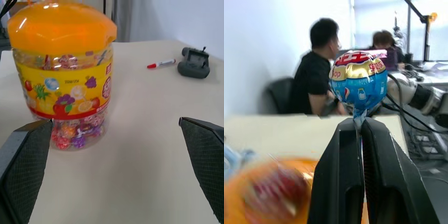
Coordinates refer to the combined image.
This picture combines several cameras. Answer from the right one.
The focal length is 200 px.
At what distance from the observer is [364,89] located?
0.09m

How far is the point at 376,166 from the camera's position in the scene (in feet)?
0.21

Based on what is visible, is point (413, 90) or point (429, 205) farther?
point (413, 90)

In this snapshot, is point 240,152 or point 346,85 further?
point 240,152

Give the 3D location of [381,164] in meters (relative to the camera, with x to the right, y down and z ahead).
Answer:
(0.014, 0.016, 0.063)

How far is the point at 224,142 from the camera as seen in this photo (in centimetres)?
70.6

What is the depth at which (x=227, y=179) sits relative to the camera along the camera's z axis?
50.1 centimetres

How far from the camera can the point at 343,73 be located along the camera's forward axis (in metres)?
0.10

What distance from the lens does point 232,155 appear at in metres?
0.57

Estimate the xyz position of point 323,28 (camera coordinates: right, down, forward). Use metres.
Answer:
(-0.069, -0.449, 1.092)

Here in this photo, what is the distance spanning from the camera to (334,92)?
0.10 metres

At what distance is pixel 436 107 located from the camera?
44.9 cm

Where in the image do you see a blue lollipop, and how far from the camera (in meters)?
(358, 80), 0.092 meters

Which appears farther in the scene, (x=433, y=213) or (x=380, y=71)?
(x=380, y=71)

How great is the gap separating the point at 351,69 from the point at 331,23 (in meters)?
1.11
